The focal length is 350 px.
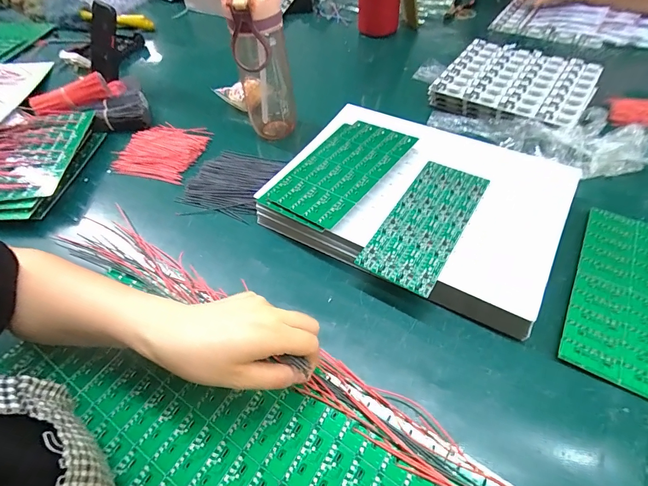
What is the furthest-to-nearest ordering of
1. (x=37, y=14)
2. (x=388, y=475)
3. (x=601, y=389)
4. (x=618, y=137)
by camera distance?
1. (x=37, y=14)
2. (x=618, y=137)
3. (x=601, y=389)
4. (x=388, y=475)

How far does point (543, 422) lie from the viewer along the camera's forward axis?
298mm

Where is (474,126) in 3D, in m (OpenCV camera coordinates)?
(0.231, -0.178, 0.539)

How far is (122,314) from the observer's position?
0.906 ft

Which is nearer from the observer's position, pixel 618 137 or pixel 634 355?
pixel 634 355

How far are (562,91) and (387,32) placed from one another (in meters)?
0.434

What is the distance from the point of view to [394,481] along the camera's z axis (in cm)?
27.5

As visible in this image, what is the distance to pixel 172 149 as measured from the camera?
55.1 cm

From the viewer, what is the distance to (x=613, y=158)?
1.462 ft

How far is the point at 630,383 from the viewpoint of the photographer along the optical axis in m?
0.306

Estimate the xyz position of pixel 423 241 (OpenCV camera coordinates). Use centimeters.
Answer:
(10.6, -0.1, 37.6)

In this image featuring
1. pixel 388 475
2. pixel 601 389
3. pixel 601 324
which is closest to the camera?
pixel 388 475

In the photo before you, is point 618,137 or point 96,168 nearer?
point 618,137

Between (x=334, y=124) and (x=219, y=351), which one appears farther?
(x=334, y=124)

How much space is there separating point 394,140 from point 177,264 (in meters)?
0.314

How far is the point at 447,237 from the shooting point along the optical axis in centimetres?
37.7

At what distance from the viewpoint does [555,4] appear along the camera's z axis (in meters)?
0.713

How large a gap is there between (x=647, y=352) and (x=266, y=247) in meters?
0.393

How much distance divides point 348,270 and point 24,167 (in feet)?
1.590

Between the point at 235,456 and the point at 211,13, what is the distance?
938 mm

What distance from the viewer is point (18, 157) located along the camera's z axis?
0.514 meters

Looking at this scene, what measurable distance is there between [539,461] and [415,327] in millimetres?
141

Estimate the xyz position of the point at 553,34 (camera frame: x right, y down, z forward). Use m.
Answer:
(0.451, -0.410, 0.692)
